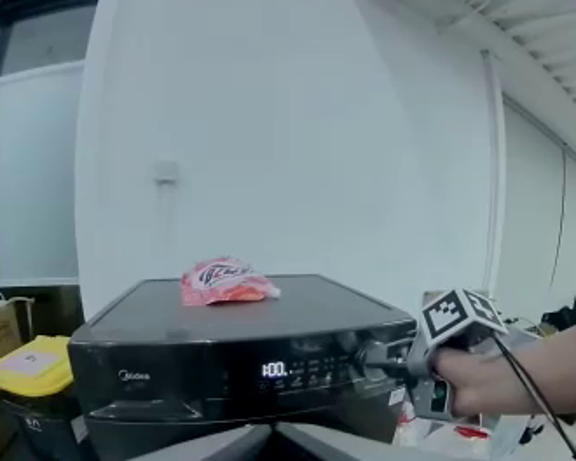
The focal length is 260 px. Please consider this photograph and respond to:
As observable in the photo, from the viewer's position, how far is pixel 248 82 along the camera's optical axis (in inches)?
41.97

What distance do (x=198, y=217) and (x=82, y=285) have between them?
553 millimetres

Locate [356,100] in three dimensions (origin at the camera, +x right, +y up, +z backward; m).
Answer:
(0.322, 0.614, -1.208)

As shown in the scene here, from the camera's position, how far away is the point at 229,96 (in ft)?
3.43

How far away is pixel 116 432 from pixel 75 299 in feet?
4.03

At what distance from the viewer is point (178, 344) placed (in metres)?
0.30

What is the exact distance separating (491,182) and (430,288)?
32.72 inches

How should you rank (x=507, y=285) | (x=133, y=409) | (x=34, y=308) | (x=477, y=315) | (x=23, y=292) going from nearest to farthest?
(x=477, y=315) < (x=133, y=409) < (x=34, y=308) < (x=23, y=292) < (x=507, y=285)

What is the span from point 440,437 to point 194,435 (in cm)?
85.6

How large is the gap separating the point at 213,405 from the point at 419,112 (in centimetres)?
155.6

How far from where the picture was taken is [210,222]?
103.3 cm

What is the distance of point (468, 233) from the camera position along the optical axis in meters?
1.44

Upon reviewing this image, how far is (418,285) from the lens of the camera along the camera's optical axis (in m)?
1.33

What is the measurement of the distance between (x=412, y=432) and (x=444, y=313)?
671 mm

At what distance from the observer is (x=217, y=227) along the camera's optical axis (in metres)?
1.04

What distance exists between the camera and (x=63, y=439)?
0.53 m

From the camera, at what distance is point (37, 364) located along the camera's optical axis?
0.59 metres

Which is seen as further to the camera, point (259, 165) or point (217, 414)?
point (259, 165)

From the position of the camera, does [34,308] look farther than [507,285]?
No

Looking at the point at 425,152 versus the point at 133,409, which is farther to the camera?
the point at 425,152

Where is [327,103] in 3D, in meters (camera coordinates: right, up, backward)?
(0.178, 0.568, -1.165)

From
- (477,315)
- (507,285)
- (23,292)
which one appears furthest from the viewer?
(507,285)

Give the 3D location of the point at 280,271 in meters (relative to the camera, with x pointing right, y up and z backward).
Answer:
(-0.033, -0.174, -1.115)
